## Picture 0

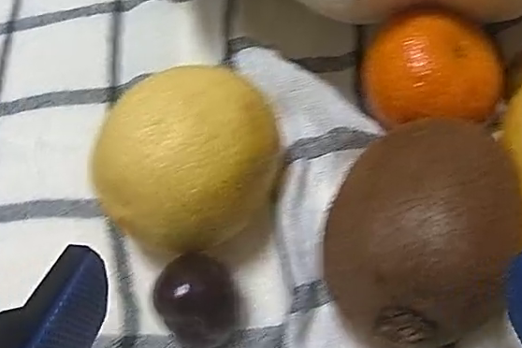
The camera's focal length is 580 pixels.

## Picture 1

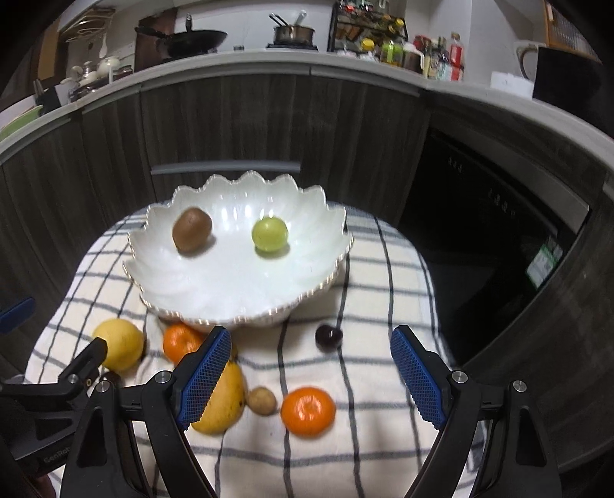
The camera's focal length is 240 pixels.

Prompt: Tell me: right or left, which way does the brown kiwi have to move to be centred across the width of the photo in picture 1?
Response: right

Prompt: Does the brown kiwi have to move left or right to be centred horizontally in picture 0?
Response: left

